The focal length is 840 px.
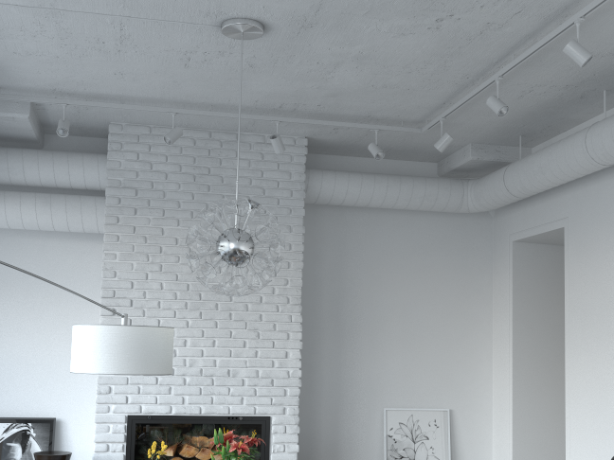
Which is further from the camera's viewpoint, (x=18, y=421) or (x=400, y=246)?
(x=400, y=246)

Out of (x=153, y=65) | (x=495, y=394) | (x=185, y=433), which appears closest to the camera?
(x=153, y=65)

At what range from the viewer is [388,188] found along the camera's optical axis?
747 cm

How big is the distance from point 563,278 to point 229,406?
3322mm

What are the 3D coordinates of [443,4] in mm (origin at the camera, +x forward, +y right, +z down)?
(4500, 723, -1191)

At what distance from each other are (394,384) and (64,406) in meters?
2.95

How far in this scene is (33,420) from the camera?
6990 millimetres

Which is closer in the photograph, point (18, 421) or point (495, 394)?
point (18, 421)

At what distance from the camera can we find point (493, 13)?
15.1ft

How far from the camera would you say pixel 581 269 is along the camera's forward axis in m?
6.52

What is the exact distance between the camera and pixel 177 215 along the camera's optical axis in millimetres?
6937

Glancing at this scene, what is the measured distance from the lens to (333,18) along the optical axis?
472 cm

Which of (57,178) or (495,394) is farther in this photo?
(495,394)

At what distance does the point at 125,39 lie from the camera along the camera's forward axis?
511 cm

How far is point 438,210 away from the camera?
7682 millimetres

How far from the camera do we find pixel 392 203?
7.54 m

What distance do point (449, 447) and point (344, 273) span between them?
1.89 m

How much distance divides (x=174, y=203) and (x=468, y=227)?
114 inches

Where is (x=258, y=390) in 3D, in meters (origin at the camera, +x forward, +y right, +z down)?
(6.88, -0.40, 1.33)

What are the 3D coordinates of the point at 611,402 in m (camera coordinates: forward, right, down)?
(5.99, 2.19, 1.24)

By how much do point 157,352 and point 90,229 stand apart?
3713 mm

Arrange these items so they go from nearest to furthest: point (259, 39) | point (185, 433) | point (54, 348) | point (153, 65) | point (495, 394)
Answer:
point (259, 39) → point (153, 65) → point (185, 433) → point (54, 348) → point (495, 394)

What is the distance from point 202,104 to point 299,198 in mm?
1269
